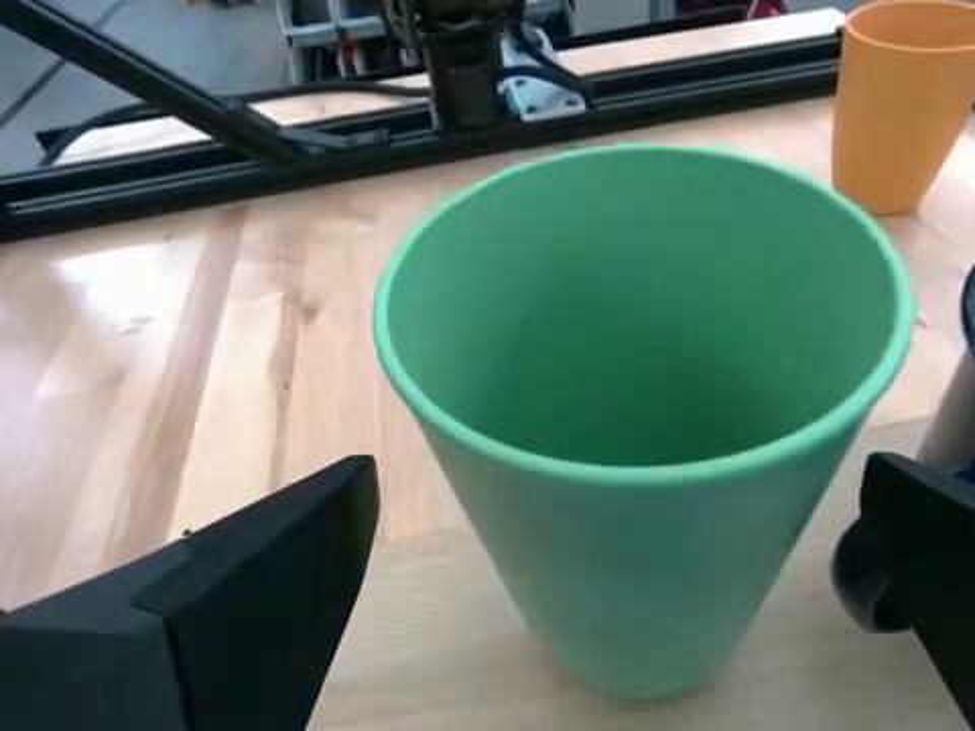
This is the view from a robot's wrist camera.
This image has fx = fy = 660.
Is it correct to say that the orange cup at (x=921, y=114) sits nearer to the camera than the green cup at (x=644, y=303)? No
Which direction, right or left, would you tug the orange cup at (x=921, y=114) to get it nearer the middle of the image? Left
To blur out the green cup at (x=644, y=303) for privacy, which half of the image can stay sharp, right or left? Left
To hold on to the green cup at (x=644, y=303) for as long as possible while panning, which way should the camera go, left or right? Right
In a right-to-left scan of the image, is the orange cup at (x=921, y=114) met after or before the midpoint? Before
Moving straight at a fixed speed, which of the orange cup at (x=921, y=114) or the green cup at (x=644, y=303) would take the camera more seconds to touch? The orange cup
